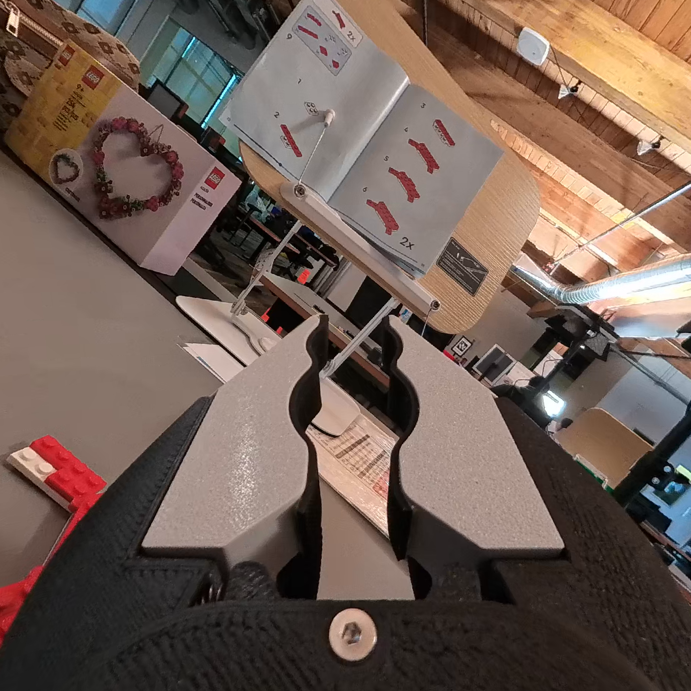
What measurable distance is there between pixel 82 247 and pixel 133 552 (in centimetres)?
40.6

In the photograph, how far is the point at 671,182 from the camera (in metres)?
3.789

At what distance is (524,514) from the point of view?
0.220 feet

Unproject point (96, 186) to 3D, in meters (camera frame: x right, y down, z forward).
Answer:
(-0.268, -0.172, 0.449)

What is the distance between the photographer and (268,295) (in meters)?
4.965

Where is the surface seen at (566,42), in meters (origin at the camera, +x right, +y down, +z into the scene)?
(1.605, -2.186, 2.922)

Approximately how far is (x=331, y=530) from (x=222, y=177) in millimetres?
377

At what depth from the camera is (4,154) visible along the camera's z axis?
0.462 m

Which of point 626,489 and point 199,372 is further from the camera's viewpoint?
point 626,489

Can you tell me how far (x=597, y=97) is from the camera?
11.701 feet

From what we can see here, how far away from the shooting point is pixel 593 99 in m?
3.609

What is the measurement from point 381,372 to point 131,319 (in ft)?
4.438

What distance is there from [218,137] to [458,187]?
212.56 inches

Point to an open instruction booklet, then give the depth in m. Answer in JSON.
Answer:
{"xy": [365, 139], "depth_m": 0.423}

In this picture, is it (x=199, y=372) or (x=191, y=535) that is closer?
(x=191, y=535)

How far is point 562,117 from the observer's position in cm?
404.7

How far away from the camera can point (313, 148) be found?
40.7 cm

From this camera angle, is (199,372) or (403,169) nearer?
(199,372)
